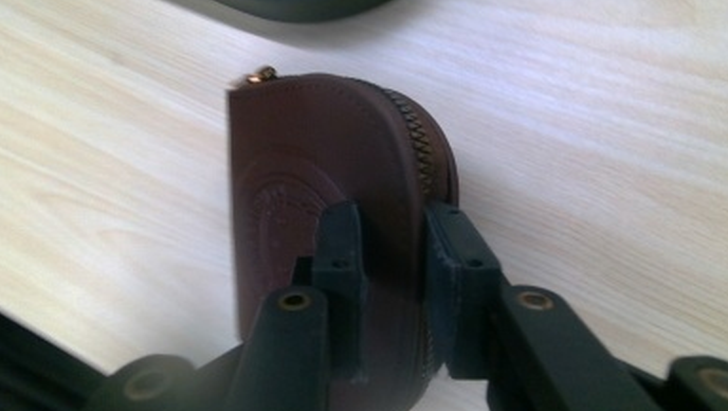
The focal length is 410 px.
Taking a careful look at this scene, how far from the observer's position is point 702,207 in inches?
5.64

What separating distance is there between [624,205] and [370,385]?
10.8 centimetres

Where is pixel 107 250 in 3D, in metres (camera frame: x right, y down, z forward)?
(-0.125, 0.022, 0.195)

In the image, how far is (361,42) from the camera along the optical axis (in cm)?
15.8

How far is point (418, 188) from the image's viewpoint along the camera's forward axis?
0.339ft

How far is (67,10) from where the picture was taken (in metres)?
0.181

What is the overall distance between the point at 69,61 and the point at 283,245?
144 millimetres

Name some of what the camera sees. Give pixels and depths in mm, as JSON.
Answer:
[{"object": "pouch", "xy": [313, 154], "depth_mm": 124}]

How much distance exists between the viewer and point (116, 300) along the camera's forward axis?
0.198 metres

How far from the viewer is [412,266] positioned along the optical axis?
0.335 feet

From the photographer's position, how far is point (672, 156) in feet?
0.468

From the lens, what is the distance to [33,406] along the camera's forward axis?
0.843 ft

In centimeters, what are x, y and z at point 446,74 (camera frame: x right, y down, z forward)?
(3.0, -4.8, 15.3)

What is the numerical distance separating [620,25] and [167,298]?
21.4 centimetres

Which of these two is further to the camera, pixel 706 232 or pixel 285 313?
pixel 706 232

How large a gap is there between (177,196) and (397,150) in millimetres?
122

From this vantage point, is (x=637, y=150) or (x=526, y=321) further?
(x=637, y=150)

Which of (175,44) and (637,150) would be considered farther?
(175,44)
